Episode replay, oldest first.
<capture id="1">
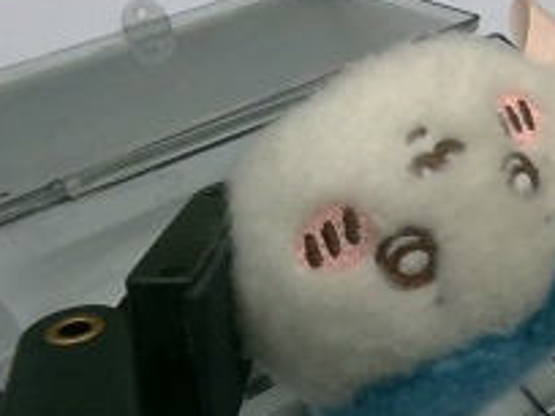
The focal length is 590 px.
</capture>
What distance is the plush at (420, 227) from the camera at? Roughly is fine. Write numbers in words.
Seven centimetres
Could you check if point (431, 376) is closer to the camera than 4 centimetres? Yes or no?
No
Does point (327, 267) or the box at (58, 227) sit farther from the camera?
The box at (58, 227)
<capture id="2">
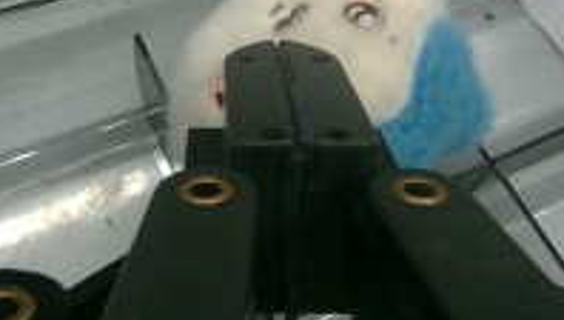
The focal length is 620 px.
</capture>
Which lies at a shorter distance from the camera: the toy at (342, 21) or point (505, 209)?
The toy at (342, 21)
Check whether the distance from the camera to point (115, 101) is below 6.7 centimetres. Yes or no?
No
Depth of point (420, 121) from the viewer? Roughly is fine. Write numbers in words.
Eleven centimetres
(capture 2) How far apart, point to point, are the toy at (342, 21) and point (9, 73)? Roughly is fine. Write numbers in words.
Eight centimetres
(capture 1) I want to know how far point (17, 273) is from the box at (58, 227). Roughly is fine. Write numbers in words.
Two centimetres
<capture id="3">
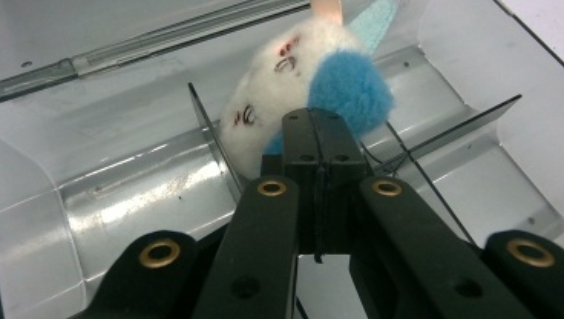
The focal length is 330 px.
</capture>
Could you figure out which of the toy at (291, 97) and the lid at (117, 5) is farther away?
The lid
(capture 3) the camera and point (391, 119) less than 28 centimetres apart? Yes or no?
Yes
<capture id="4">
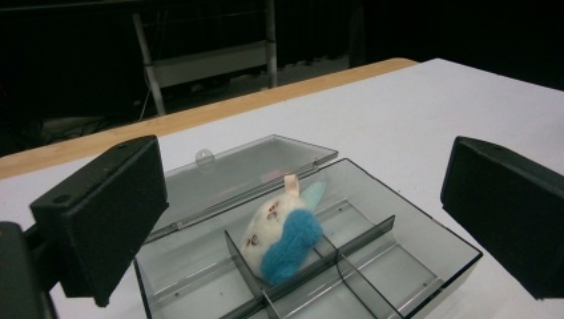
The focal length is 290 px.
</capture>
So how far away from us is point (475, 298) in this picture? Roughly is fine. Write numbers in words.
Twenty centimetres
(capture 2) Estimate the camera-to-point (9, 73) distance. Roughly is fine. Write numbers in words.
Fourteen centimetres
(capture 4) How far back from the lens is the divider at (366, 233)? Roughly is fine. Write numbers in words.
Twenty-one centimetres
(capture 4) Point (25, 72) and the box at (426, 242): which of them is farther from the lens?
Point (25, 72)
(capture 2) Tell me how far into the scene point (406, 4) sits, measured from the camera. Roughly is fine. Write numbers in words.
Eleven centimetres
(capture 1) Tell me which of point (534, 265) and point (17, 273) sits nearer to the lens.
Point (534, 265)
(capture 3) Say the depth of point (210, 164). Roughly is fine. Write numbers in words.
Fourteen centimetres
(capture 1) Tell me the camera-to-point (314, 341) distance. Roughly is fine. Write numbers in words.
Eight centimetres
